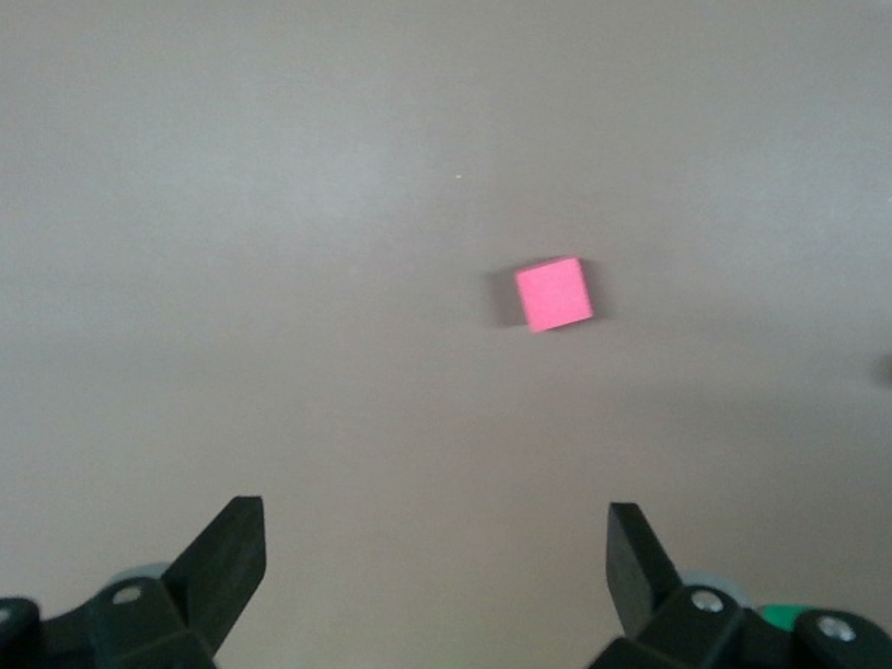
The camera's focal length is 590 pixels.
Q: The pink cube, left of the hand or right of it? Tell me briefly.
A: Should be right.
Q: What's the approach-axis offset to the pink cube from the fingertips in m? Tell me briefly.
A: About 0.401m.
